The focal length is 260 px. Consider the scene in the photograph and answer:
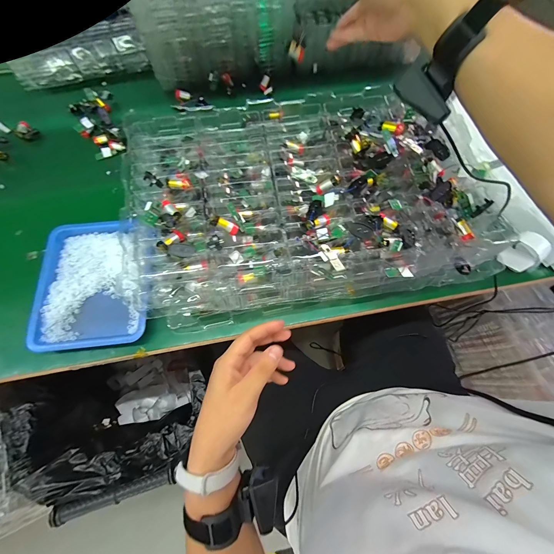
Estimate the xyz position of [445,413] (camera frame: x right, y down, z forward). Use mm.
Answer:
(210, 170, 328)

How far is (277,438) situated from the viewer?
19.05 inches

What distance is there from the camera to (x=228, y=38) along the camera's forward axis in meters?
0.559

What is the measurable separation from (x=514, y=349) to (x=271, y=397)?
671 mm

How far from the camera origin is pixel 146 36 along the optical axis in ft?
1.775

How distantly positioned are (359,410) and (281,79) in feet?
2.468

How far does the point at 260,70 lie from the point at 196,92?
0.163 meters

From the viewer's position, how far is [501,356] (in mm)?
735

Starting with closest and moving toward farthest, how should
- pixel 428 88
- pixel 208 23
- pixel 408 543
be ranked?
pixel 408 543 < pixel 428 88 < pixel 208 23

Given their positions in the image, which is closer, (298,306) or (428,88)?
(428,88)

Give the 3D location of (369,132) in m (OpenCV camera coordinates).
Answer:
(0.148, -0.231, 0.423)

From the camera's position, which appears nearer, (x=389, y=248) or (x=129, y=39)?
(x=389, y=248)

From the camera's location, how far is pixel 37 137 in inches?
22.80

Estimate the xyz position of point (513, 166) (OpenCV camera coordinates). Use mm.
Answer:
(243, -113, 271)

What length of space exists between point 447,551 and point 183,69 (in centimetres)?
84.6

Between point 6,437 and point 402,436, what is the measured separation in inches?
30.95

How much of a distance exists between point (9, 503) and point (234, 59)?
105.0 centimetres

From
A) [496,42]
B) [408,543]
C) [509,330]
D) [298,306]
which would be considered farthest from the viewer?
[509,330]

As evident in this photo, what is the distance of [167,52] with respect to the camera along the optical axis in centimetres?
57.2

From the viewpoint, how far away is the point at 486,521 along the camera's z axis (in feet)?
0.594

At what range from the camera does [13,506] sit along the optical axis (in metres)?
0.538

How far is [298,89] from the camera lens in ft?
2.216

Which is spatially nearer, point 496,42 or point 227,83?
point 496,42
